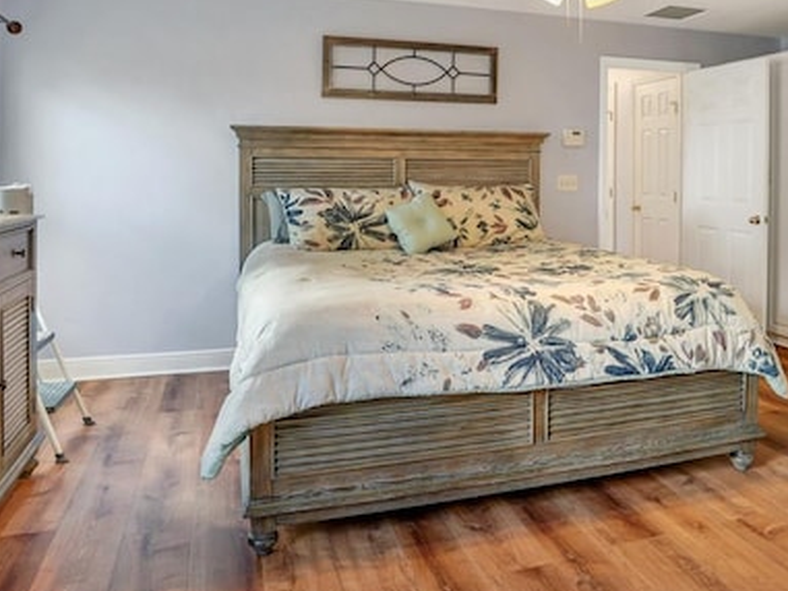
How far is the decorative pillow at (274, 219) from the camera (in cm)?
395.5
